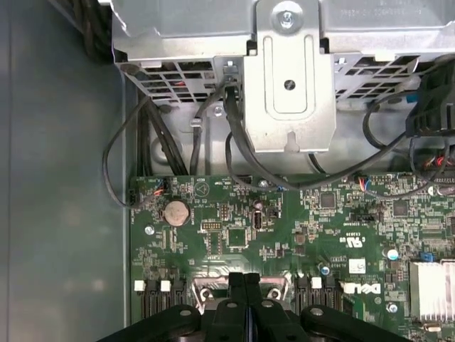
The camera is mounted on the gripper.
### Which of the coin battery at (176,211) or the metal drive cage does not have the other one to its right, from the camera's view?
the metal drive cage

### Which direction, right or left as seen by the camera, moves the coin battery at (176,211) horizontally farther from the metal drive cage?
left

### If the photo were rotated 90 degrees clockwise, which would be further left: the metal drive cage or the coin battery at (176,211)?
the coin battery

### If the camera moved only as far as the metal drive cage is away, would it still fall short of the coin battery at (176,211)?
yes

